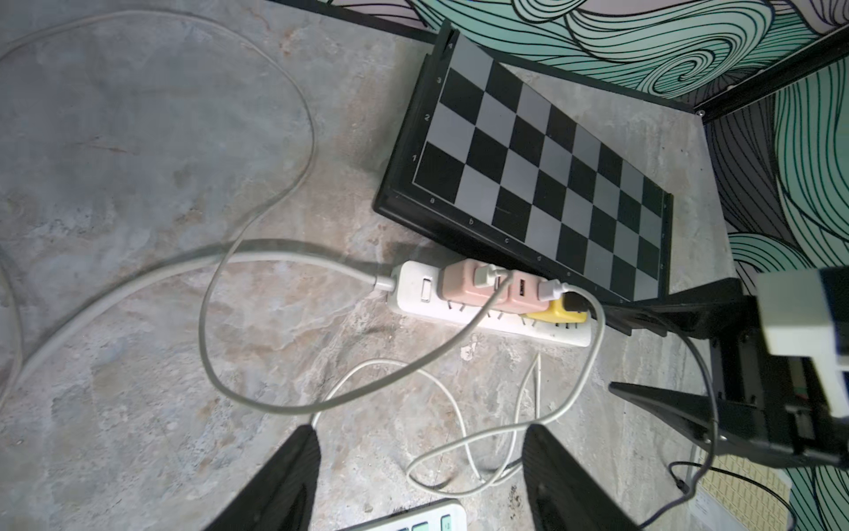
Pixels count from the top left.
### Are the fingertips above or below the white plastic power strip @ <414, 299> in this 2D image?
The fingertips appear below the white plastic power strip @ <414, 299> in the 2D image.

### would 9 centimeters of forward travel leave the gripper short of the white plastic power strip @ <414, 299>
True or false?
True.

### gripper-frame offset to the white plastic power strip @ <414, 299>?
The gripper should go 0.004 meters left, 0.042 meters down and 0.144 meters forward.

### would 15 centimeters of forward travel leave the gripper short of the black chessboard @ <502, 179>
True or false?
True.

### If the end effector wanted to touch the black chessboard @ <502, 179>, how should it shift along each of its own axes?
In the end effector's own frame, reaching the black chessboard @ <502, 179> takes a move of 0.080 meters right, 0.032 meters up and 0.227 meters forward.

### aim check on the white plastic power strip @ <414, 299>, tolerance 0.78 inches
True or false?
False.

